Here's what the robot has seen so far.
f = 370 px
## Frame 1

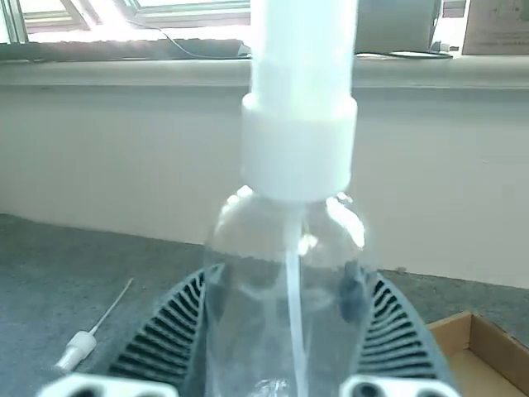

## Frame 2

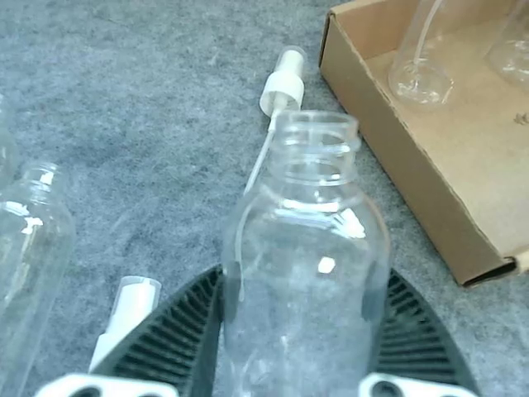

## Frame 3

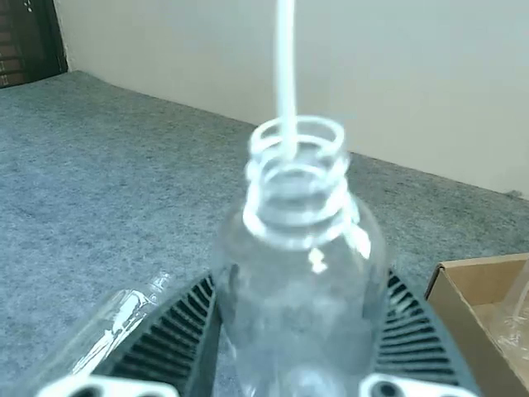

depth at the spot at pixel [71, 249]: 12 inches
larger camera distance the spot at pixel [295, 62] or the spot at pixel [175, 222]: the spot at pixel [295, 62]
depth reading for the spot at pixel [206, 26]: 20 inches
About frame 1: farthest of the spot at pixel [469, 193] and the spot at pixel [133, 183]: the spot at pixel [133, 183]
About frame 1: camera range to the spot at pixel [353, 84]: 16 inches
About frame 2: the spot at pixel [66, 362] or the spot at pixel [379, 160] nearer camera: the spot at pixel [66, 362]
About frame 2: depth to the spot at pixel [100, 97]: 9 inches
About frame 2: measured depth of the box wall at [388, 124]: 7 inches
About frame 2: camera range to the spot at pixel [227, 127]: 8 inches
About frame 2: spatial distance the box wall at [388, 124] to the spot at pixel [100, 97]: 6 inches
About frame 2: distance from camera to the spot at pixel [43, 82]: 9 inches
